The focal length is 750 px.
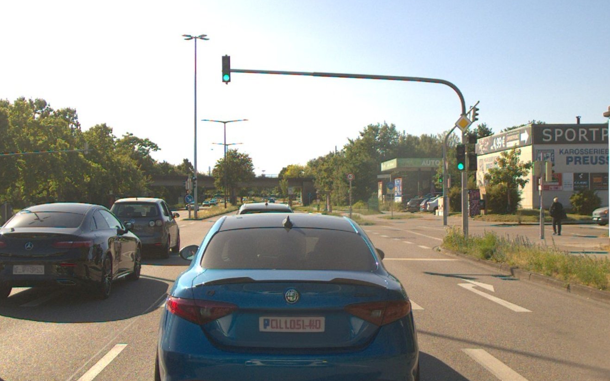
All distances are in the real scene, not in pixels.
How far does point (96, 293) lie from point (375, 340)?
7.61m

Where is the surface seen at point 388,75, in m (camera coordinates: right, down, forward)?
(2.80, -3.66, 25.13)

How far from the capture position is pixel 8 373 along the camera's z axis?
6.57m

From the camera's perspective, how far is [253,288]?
462cm

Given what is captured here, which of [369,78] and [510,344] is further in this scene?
[369,78]

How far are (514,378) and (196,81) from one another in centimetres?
5656

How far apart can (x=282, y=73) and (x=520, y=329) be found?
54.2ft

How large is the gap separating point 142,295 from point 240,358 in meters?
7.96

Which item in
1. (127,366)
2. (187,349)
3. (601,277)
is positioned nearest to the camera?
(187,349)

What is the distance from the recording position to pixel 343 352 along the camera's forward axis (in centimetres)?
462

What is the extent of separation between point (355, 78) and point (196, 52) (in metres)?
38.7

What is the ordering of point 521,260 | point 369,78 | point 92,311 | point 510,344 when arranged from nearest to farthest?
point 510,344 < point 92,311 < point 521,260 < point 369,78

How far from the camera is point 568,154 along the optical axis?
2208 inches

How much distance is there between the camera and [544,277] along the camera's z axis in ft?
50.3

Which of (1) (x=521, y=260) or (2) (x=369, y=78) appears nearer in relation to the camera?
(1) (x=521, y=260)

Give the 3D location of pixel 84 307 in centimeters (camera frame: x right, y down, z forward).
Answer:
(-321, 162, 1083)

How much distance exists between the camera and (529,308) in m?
11.4

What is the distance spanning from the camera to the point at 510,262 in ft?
59.1

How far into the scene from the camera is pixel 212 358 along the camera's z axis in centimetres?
458

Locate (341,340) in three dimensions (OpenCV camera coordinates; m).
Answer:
(0.23, 0.90, 4.69)

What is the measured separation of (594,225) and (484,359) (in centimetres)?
3620

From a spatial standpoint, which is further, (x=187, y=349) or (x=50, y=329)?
(x=50, y=329)

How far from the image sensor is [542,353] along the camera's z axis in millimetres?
7888
